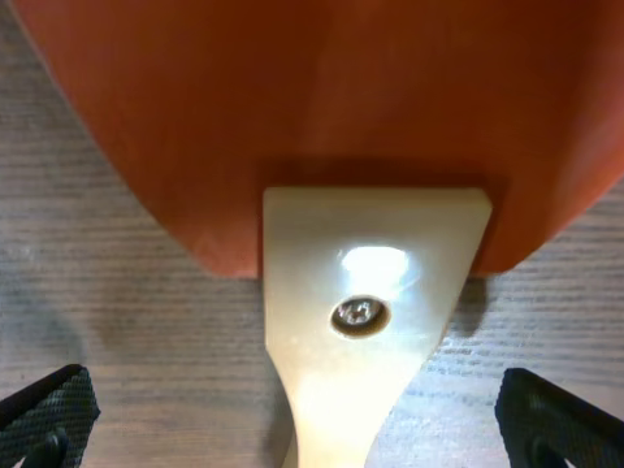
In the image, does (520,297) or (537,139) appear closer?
(537,139)

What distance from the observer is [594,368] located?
11.9 cm

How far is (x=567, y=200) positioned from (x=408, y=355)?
0.128 feet

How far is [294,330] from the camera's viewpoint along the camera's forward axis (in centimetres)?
7.6

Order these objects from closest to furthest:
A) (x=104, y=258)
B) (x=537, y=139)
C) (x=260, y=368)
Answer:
(x=537, y=139)
(x=104, y=258)
(x=260, y=368)

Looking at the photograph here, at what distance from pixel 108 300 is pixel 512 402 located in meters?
0.09

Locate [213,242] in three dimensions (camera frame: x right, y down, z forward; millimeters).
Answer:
(-16, 1, 67)

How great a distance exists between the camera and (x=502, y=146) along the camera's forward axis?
0.06 m

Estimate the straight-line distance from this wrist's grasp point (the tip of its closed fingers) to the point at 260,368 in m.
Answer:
0.01

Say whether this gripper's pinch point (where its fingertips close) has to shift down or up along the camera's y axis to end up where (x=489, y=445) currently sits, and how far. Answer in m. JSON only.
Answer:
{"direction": "down", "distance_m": 0.034}

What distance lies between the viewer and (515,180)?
65 mm

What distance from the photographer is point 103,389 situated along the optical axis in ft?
0.35

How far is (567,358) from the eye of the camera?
0.375ft

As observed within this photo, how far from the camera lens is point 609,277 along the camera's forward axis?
9.9cm

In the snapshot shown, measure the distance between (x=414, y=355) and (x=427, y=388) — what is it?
0.132 feet

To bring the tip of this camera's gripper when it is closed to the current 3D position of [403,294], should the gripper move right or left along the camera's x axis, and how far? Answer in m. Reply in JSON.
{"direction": "right", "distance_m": 0.021}

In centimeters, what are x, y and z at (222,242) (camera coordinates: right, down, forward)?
(-1.4, 0.1, 6.7)

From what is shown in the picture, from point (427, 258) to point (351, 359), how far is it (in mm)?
27

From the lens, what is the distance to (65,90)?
0.169 ft

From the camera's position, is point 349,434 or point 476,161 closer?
point 476,161

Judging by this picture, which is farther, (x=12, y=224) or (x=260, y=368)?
(x=260, y=368)

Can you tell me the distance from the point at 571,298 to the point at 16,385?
0.14 m

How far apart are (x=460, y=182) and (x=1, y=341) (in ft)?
0.34

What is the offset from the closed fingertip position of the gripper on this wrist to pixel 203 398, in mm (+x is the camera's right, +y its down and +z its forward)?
(-24, 10, 17)

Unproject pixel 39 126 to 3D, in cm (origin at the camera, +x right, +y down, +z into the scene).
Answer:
(-4.5, -1.8, 6.7)

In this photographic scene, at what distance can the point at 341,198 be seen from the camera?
0.06 m

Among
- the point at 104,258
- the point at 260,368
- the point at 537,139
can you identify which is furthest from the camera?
the point at 260,368
